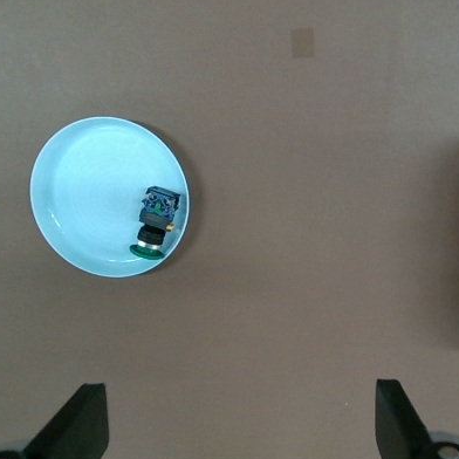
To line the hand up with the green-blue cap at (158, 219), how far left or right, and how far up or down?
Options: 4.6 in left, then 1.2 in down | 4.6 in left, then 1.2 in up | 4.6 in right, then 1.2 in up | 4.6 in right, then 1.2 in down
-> 4.6 in left, then 1.2 in up
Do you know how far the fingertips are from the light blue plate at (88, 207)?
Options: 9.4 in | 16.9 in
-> 16.9 in
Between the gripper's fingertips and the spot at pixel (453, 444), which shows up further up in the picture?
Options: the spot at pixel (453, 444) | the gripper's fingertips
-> the gripper's fingertips
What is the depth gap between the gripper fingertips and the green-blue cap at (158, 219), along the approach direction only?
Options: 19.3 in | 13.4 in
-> 13.4 in
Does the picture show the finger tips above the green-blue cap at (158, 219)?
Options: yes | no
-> no
